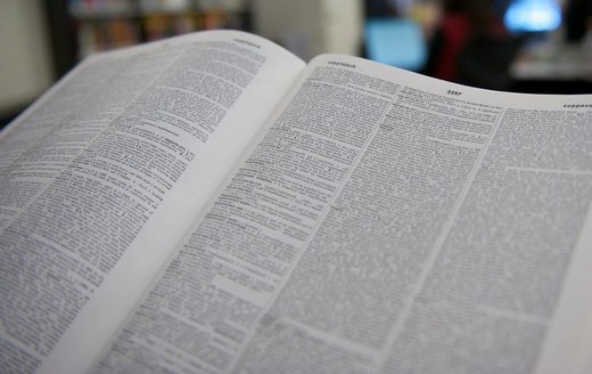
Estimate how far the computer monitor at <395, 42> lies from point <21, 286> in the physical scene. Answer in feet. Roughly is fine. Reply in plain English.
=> The Euclidean distance from point <21, 286> to the computer monitor at <395, 42> measures 10 feet.
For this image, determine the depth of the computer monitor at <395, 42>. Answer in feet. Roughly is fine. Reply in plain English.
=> The distance between the lens and the computer monitor at <395, 42> is 15 feet.
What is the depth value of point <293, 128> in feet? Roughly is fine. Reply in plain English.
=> The distance from the camera to point <293, 128> is 7 feet.
